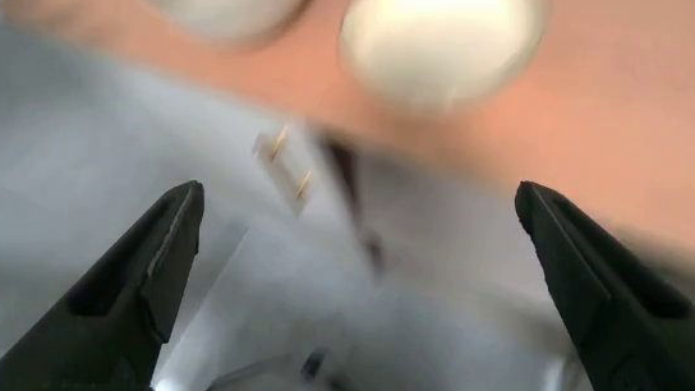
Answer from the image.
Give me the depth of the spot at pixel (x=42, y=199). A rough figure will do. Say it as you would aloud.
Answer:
Sixty-two centimetres.
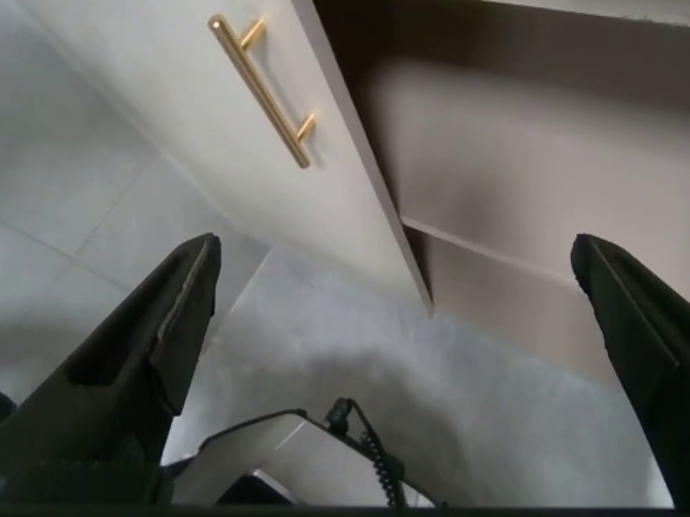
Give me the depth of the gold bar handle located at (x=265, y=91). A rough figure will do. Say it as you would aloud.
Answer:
Thirty-two centimetres.
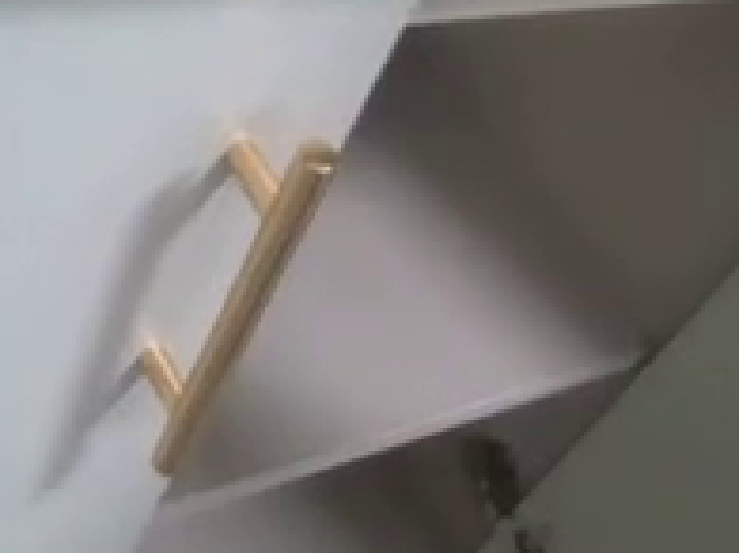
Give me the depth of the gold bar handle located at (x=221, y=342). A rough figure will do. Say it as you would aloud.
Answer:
Thirty-six centimetres.
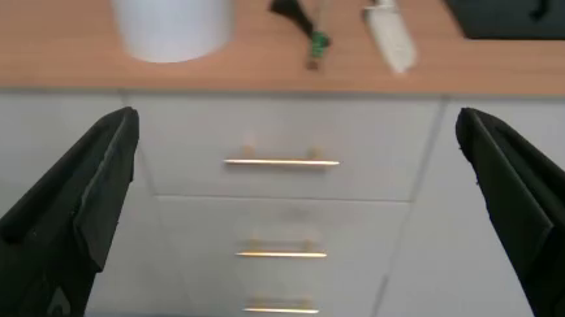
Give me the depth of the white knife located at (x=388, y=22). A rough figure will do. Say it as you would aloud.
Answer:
Fifty-three centimetres.
